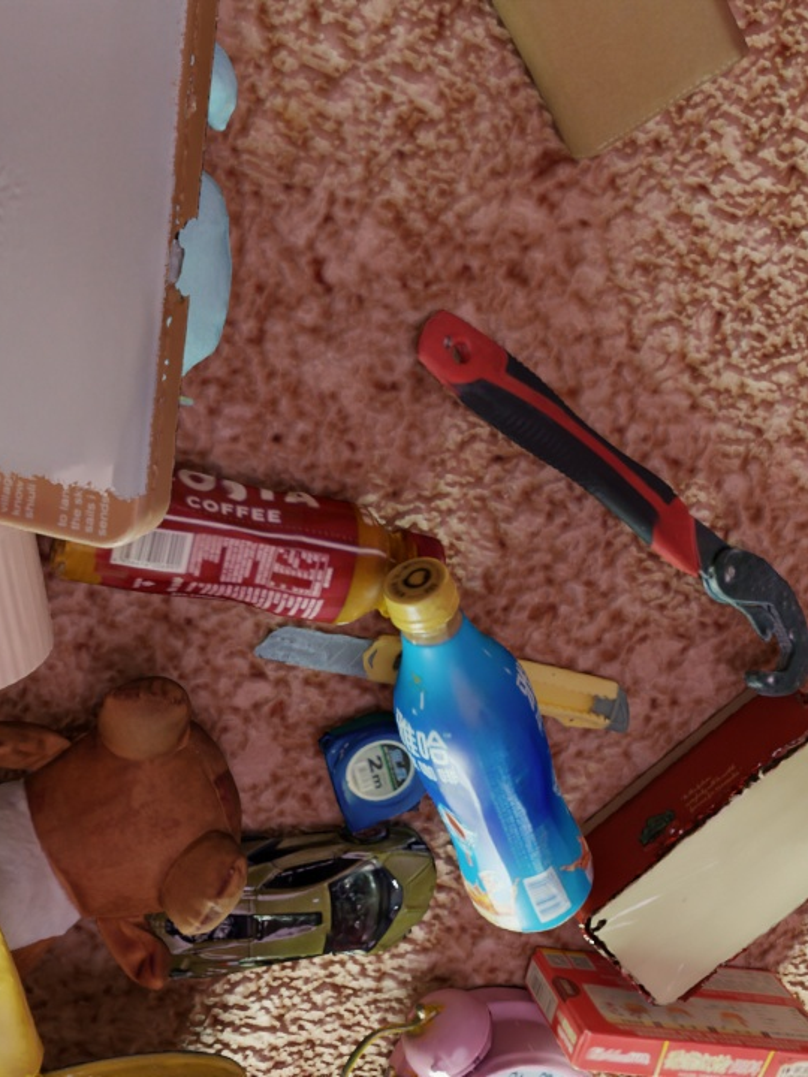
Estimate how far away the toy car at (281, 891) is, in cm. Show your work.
Endpoints: (150, 920), (436, 876)
Physical size ≈ 14.6 cm
Apparent size = √((436 − 150)² + (920 − 876)²) = 289 px
Focal length ≈ 1370 px
Distance from the camera = focal length × physical size / apparent size = 1370 × 14.6 / 289 = 69.2 cm
